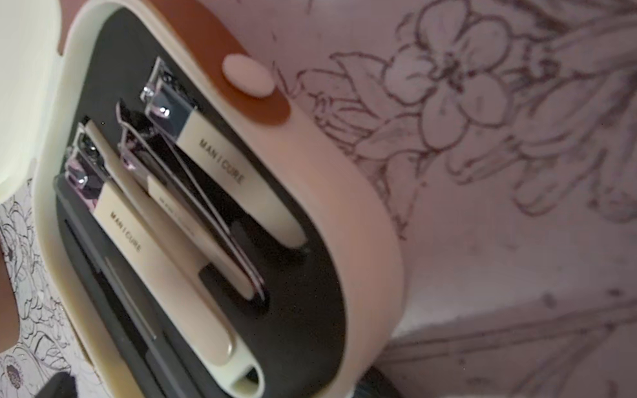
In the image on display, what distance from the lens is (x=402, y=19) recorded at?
8.1cm

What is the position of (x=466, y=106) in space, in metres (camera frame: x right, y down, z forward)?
(0.024, -0.015, 0.080)

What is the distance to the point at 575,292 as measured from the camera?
8.0cm

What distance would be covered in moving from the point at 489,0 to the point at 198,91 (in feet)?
0.18

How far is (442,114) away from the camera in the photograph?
8.2cm

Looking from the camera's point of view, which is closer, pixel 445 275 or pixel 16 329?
pixel 445 275

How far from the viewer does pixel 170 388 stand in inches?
4.58

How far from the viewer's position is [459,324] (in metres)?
0.09

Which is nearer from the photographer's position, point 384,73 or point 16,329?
point 384,73

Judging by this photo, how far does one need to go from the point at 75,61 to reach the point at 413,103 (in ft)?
0.28

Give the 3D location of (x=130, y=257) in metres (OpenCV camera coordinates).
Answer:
(-0.049, 0.014, 0.107)

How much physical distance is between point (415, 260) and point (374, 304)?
1.2cm

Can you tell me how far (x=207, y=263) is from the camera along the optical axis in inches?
3.94

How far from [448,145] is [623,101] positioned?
2.3 centimetres

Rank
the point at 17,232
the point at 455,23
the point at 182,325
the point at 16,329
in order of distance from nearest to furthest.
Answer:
the point at 455,23 → the point at 182,325 → the point at 17,232 → the point at 16,329

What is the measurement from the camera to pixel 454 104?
0.266 feet

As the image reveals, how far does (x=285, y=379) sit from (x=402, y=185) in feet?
0.14

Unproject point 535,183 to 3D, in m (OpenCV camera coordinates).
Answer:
(0.033, -0.003, 0.079)

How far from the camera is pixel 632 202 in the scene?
74 mm

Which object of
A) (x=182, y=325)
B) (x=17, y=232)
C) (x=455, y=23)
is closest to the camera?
(x=455, y=23)

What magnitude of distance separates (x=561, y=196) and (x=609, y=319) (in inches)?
0.71

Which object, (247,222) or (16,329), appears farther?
(16,329)

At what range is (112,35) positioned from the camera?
97mm
